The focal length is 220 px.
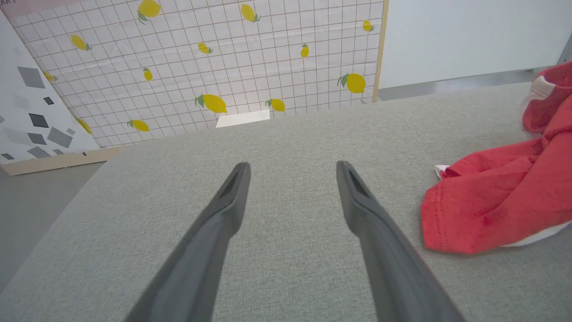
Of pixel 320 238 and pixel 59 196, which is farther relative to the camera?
pixel 59 196

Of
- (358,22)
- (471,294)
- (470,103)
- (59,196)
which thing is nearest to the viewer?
(471,294)

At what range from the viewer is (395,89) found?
114.5 centimetres

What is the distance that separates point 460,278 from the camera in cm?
17.0

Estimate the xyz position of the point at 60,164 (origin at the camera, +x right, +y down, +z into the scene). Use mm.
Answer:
(-1091, 67, 1015)

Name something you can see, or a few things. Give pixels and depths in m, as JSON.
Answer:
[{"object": "garment", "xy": [501, 196], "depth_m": 0.183}]

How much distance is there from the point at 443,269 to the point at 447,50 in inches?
49.08

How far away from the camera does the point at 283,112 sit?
0.944m

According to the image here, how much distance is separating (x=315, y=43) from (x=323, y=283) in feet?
2.640

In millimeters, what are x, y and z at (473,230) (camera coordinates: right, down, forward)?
(160, 67, 178)

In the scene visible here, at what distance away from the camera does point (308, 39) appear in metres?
0.788

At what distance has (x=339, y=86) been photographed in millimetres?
905

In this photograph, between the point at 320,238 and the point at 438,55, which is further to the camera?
the point at 438,55

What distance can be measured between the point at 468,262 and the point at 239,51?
2.721ft

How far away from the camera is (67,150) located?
0.966m

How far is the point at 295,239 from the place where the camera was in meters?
0.214

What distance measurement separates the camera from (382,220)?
0.072m

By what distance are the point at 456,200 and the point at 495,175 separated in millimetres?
40
